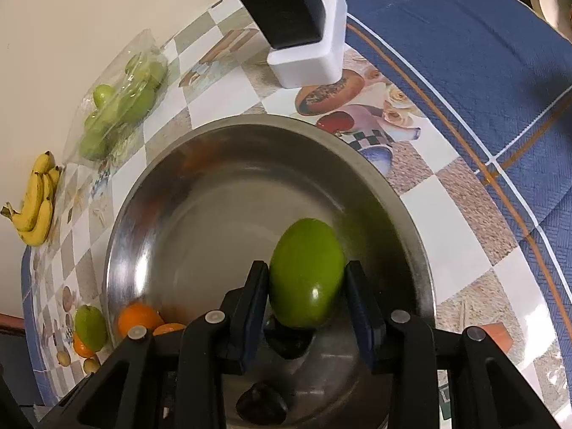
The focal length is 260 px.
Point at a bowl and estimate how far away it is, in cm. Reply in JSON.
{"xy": [263, 126], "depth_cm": 14.5}
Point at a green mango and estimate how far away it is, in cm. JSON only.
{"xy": [308, 273], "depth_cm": 10.8}
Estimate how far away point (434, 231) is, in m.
0.126
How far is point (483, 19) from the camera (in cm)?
14.6
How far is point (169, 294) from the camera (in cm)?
17.4
